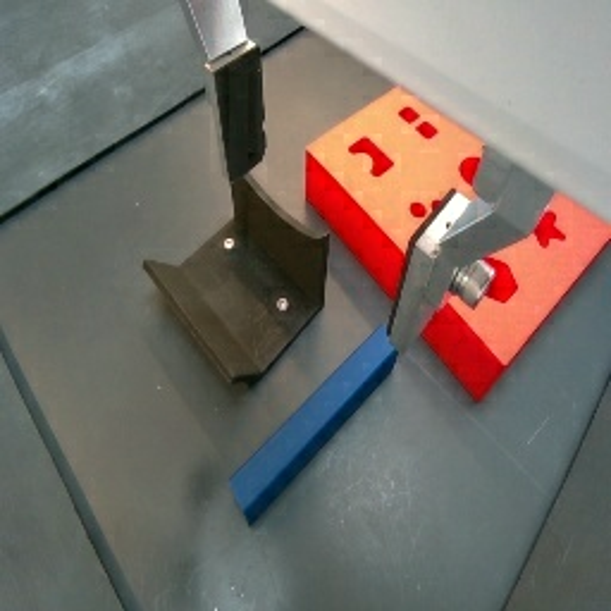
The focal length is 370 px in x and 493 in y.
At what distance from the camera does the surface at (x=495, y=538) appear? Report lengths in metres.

Somewhere near 0.26 m.

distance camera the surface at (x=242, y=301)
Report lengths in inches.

About 13 in from the camera.

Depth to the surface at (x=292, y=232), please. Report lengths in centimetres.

Around 31 cm.

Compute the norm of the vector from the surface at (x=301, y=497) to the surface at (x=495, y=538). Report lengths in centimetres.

14 cm or so.

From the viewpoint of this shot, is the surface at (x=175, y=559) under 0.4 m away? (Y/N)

Y.

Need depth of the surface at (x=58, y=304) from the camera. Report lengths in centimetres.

35 cm from the camera.

